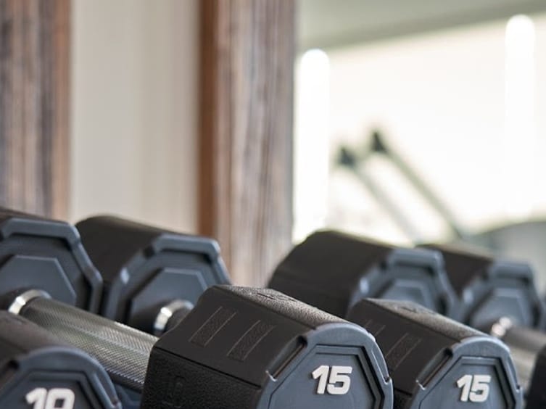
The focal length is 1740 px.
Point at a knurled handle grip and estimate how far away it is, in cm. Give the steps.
Position in the image: (92, 337)
Edge pixels: (19, 297), (146, 366)
Size in the image = √((146 − 19)² + (366 − 297)²) = 145 px
Real size ≈ 8.0 cm
Distance = focal length × real size / size in the image = 1740 × 8.0 / 145 = 96.0 cm
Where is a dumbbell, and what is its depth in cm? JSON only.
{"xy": [193, 373], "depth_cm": 88.6}
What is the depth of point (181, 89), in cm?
143.4
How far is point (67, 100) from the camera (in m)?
1.33
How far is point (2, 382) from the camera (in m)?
0.81
